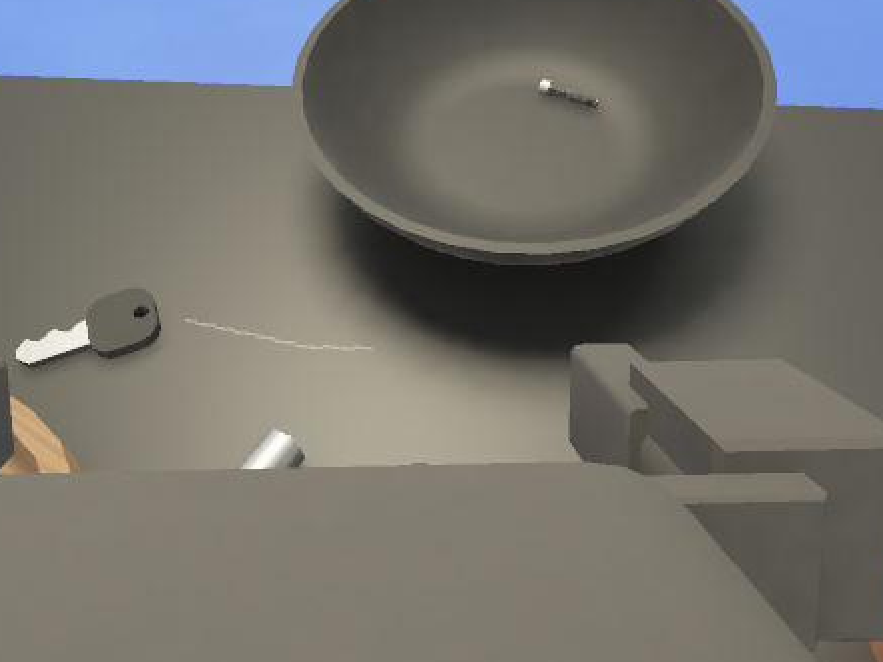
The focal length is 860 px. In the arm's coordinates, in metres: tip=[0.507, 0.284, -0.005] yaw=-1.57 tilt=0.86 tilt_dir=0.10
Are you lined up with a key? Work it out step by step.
Key: at (101, 329)
Where the gripper would land if lowered vertically: (332, 519)
Offset right in the image ≈ -0.061 m
Offset up in the image ≈ 0.053 m
Image right, in the arm's axes = (cos(yaw), sin(yaw)) = (cos(-1.57), sin(-1.57)) = (0.001, -1.000)
Image up, in the arm's axes = (-sin(yaw), cos(yaw)) = (1.000, 0.001)
Move = offset right × image right + offset up × image up = -0.061 × (0.001, -1.000) + 0.053 × (1.000, 0.001) = (0.053, 0.061) m
Goal = tip + move = (0.507, 0.284) + (0.053, 0.061) = (0.560, 0.345) m
Distance to move = √(0.053² + 0.061²) = 0.081 m
Lined up (within 0.02 m)? 0.081 ≥ 0.02, so no
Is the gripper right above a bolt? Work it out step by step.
Bolt: at (566, 95)
Where the gripper would land if lowered vertically: (332, 519)
Offset right in the image ≈ 0.072 m
Offset up in the image ≈ 0.121 m
Image right, in the arm's axes = (cos(yaw), sin(yaw)) = (cos(-1.57), sin(-1.57)) = (0.001, -1.000)
Image up, in the arm's axes = (-sin(yaw), cos(yaw)) = (1.000, 0.001)
Move = offset right × image right + offset up × image up = 0.072 × (0.001, -1.000) + 0.121 × (1.000, 0.001) = (0.121, -0.072) m
Goal = tip + move = (0.507, 0.284) + (0.121, -0.072) = (0.628, 0.212) m
Distance to move = √(0.121² + (-0.072)²) = 0.141 m
Lined up (within 0.02 m)? 0.141 ≥ 0.02, so no
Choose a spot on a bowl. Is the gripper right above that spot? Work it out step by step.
Bowl: at (480, 123)
Where the gripper would land if lowered vertically: (332, 519)
Offset right in the image ≈ 0.046 m
Offset up in the image ≈ 0.116 m
Image right, in the arm's axes = (cos(yaw), sin(yaw)) = (cos(-1.57), sin(-1.57)) = (0.001, -1.000)
Image up, in the arm's axes = (-sin(yaw), cos(yaw)) = (1.000, 0.001)
Move = offset right × image right + offset up × image up = 0.046 × (0.001, -1.000) + 0.116 × (1.000, 0.001) = (0.116, -0.046) m
Goal = tip + move = (0.507, 0.284) + (0.116, -0.046) = (0.623, 0.238) m
Distance to move = √(0.116² + (-0.046)²) = 0.125 m
Lined up (within 0.02 m)? 0.125 ≥ 0.02, so no
